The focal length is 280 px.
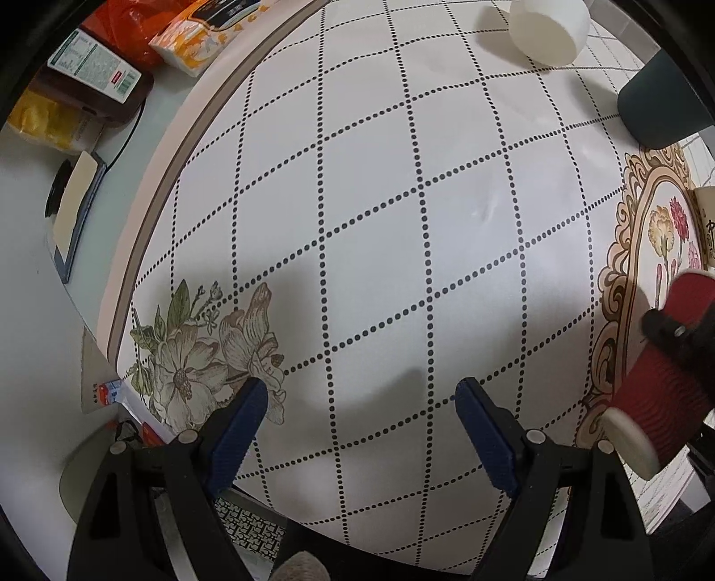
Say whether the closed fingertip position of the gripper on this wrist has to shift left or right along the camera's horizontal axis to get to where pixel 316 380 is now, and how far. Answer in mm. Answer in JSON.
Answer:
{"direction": "left", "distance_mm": 37}

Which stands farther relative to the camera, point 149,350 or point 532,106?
point 149,350

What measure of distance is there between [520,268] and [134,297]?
1.365 ft

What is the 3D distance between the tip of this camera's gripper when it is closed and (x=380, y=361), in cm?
9.0

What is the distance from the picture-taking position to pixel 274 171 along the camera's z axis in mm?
226

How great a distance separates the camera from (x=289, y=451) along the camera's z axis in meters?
0.228

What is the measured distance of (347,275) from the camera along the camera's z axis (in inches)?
8.65

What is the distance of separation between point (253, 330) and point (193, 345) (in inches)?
3.09

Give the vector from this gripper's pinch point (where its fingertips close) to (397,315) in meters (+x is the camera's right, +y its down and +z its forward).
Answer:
(0.030, -0.021, 0.085)

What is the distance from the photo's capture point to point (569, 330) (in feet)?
0.647

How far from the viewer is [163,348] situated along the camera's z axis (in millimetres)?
246

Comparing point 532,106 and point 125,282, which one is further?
point 125,282

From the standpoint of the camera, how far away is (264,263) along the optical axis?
228 mm

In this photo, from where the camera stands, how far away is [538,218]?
19.9cm

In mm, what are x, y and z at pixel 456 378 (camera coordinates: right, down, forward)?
(80, 67, 211)

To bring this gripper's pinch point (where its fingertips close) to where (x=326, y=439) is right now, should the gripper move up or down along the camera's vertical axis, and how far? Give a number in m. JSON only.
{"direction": "down", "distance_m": 0.093}

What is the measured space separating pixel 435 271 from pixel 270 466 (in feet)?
0.810

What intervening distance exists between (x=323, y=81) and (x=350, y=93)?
3.8cm

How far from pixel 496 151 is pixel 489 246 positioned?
0.303 ft

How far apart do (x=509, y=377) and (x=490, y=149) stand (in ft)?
0.667

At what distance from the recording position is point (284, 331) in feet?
0.743

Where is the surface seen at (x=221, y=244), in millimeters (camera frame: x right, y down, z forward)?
(-132, -51, 234)

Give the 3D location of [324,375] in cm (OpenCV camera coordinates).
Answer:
(-3.0, 6.5, 22.3)

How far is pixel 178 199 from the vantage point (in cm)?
24.2
